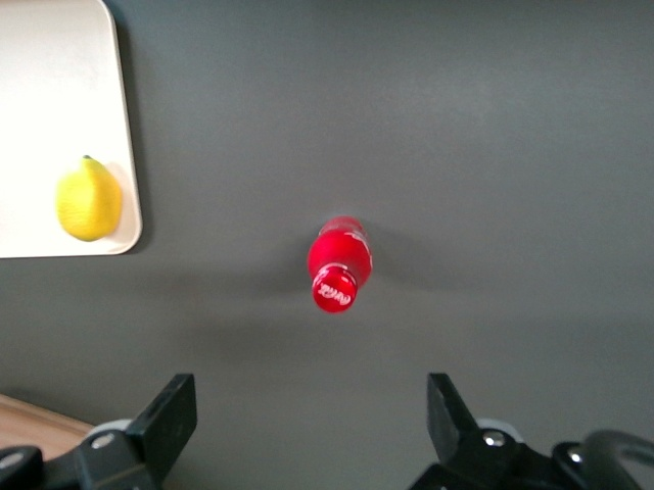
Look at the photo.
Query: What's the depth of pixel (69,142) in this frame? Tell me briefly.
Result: Pixel (69,142) appears at a camera distance of 15.7in.
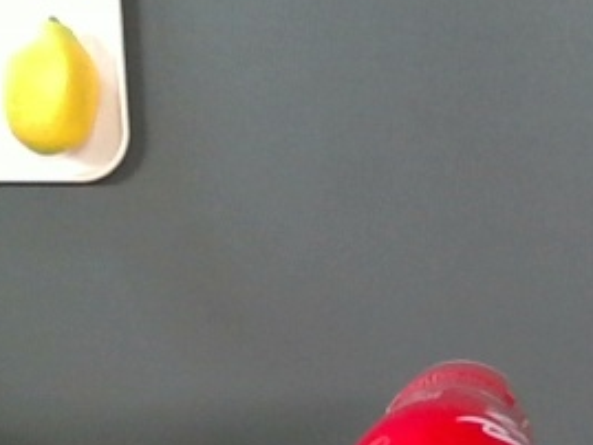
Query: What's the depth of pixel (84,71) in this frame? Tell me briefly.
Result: Pixel (84,71) appears at a camera distance of 23.3in.
